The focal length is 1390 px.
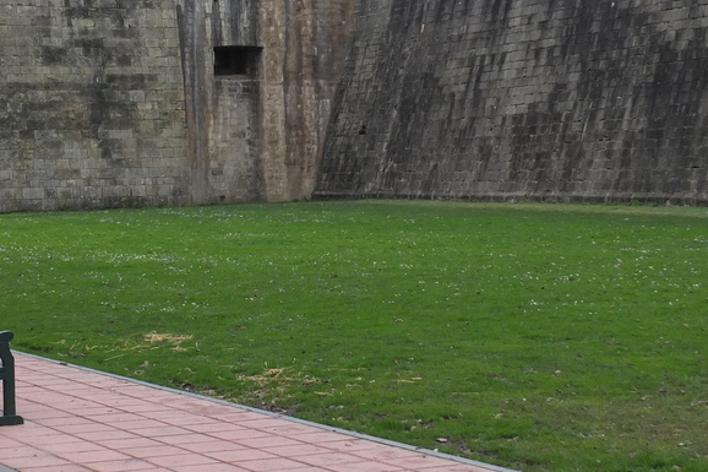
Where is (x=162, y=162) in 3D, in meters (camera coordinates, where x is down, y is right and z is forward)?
(-1.72, -4.49, 32.35)

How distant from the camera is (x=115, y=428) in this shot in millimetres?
8208

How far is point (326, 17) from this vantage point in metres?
34.1

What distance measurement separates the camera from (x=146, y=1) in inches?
1272

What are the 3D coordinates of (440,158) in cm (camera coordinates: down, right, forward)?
(-162, 180, 2934)

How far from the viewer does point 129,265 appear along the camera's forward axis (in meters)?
17.2

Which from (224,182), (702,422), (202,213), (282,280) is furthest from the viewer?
(224,182)

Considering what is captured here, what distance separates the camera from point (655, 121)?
24123 mm

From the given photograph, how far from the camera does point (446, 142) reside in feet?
96.0

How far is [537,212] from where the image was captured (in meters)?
24.0

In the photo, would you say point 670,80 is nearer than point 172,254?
No

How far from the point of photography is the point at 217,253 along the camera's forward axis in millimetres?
18487

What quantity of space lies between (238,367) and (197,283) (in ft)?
16.1

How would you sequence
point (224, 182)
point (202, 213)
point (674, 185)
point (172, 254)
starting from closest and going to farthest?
point (172, 254) → point (674, 185) → point (202, 213) → point (224, 182)

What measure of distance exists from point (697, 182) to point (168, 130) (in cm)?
1377

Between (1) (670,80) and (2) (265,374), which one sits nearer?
(2) (265,374)

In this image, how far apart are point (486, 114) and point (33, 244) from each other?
10777mm

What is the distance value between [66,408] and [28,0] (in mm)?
23518

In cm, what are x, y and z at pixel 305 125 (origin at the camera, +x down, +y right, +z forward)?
(-272, -119, 3423)

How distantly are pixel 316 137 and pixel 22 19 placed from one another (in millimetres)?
7891

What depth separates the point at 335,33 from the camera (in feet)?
112

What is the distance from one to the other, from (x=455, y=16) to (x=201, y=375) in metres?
21.2

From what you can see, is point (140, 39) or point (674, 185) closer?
point (674, 185)
